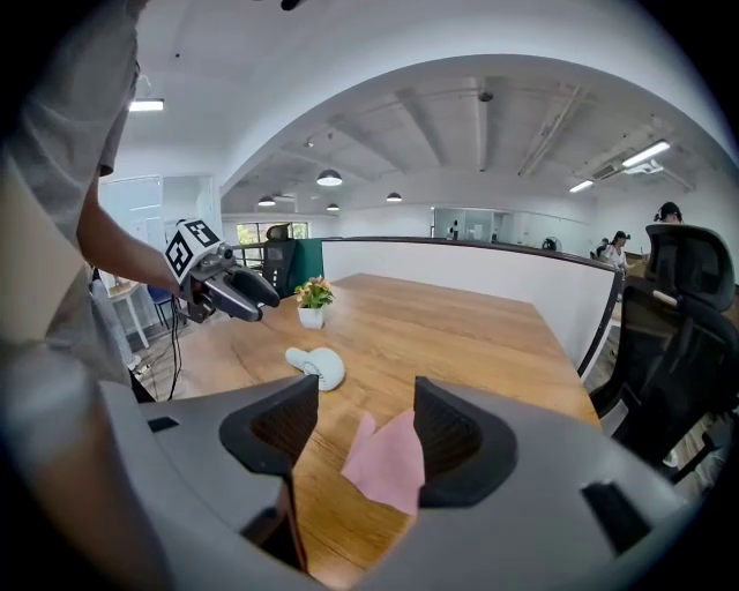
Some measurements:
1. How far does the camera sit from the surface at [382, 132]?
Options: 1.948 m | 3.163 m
3.163 m
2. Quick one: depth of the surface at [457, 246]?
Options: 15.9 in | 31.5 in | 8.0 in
31.5 in
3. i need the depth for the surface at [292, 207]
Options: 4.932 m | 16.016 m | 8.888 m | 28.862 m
4.932 m
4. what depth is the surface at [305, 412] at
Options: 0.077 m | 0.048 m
0.077 m
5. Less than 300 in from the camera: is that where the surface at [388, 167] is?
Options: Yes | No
Yes
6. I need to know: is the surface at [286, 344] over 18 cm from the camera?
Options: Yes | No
Yes
